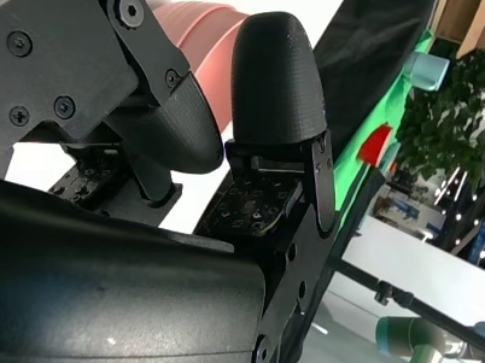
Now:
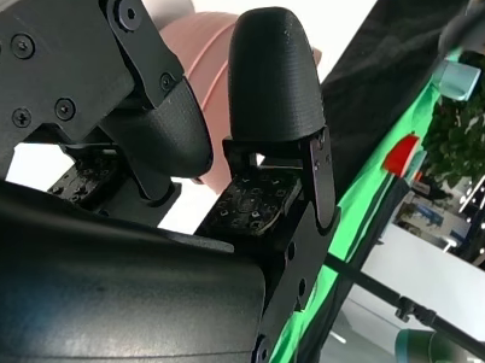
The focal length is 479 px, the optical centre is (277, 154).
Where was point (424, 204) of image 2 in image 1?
[400, 198]
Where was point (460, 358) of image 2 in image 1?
[438, 342]
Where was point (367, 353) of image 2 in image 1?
[349, 344]
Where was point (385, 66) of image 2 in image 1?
[357, 59]
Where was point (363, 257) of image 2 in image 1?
[342, 247]
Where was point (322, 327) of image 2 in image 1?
[304, 317]
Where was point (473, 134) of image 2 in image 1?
[445, 126]
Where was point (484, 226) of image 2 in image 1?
[459, 217]
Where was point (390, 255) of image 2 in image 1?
[368, 246]
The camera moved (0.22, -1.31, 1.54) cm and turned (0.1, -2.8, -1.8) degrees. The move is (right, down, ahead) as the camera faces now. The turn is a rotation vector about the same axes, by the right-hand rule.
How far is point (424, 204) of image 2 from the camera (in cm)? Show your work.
In image 1: (400, 198)
Lens distortion: small
Corrected for the turn = (400, 198) rotated by (-0.1, 2.8, 1.8) degrees = (424, 204)
Parallax in x = 424 - 424 = 0 px, too small to triangulate
Depth by eye ~ 446.9 cm
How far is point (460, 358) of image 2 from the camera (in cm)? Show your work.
In image 1: (438, 342)
Lens distortion: small
Corrected for the turn = (438, 342) rotated by (-0.1, 2.8, 1.8) degrees = (458, 352)
Parallax in y = 352 - 358 = -6 px, too small to triangulate
Depth by eye ~ 120.2 cm
